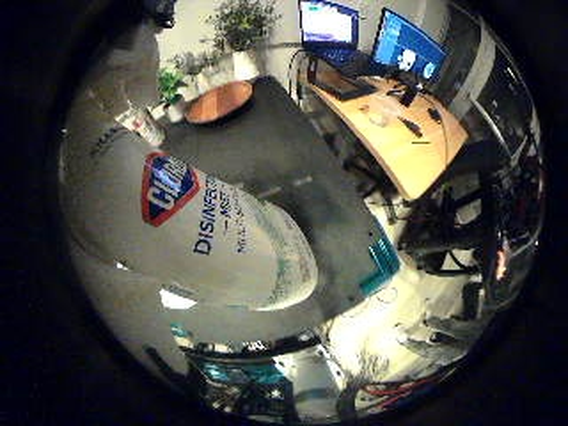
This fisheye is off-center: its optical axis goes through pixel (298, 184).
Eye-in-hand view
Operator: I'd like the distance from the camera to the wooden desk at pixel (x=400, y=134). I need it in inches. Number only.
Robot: 16.2
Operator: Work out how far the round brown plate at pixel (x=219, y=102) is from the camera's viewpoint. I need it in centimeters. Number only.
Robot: 38.6
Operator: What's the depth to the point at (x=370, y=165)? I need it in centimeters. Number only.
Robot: 121.4
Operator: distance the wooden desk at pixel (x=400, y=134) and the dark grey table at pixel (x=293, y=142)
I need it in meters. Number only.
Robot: 0.402
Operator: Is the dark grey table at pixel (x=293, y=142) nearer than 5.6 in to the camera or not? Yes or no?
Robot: no
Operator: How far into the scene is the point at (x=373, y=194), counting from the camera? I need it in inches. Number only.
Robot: 43.7
